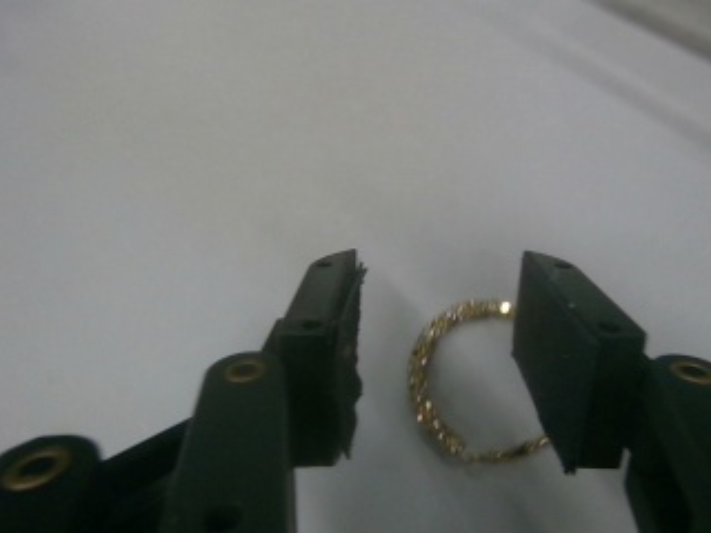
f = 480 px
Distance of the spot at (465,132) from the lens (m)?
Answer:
The camera is 0.171 m from the spot at (465,132).
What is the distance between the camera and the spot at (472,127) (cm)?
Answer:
I'd say 17.2 cm.
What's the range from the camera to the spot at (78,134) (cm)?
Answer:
Roughly 19.7 cm from the viewpoint.
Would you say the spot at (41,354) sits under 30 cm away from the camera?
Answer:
yes
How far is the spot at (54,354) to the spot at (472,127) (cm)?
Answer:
roughly 15.3 cm
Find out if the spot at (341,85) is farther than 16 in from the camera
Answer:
no
